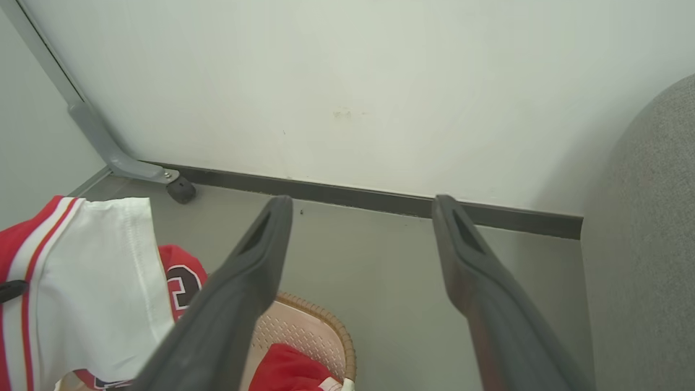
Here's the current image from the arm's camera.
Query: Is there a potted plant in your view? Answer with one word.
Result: No
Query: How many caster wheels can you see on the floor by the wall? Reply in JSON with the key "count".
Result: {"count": 1}
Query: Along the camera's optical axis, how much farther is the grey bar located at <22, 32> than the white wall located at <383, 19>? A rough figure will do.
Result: 26 centimetres
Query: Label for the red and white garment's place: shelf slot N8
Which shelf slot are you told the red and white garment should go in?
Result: The red and white garment should go in shelf slot N8.
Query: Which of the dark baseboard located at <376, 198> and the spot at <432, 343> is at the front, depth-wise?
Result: The spot at <432, 343>
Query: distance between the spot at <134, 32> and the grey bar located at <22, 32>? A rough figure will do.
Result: 27 centimetres
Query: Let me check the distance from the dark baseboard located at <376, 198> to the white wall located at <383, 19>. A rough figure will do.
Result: 32 centimetres
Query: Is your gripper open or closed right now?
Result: My gripper is open.
